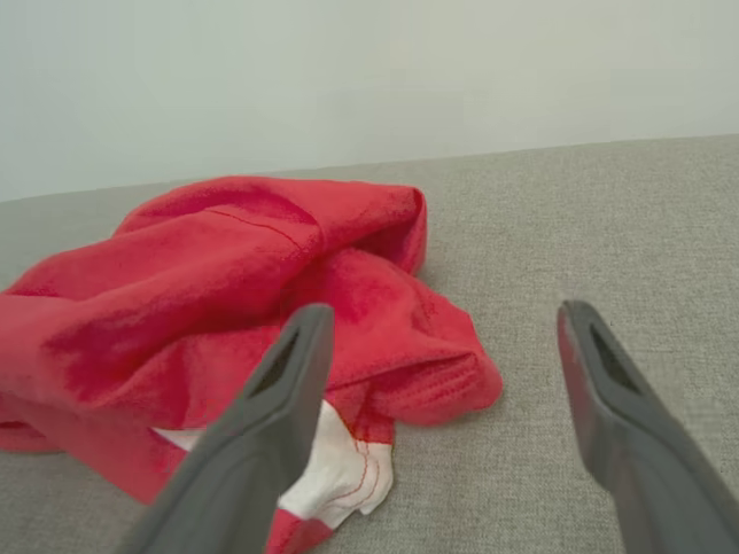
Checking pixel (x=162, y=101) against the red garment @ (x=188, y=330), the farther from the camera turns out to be pixel (x=162, y=101).
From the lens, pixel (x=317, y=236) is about 222 mm away.
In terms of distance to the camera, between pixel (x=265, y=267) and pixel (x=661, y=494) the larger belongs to pixel (x=265, y=267).
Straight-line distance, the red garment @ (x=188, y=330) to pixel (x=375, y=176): 266 mm.
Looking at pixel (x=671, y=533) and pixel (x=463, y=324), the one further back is pixel (x=463, y=324).
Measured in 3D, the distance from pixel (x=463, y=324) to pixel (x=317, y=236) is 67 mm.
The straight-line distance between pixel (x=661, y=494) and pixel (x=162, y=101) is 754 mm.
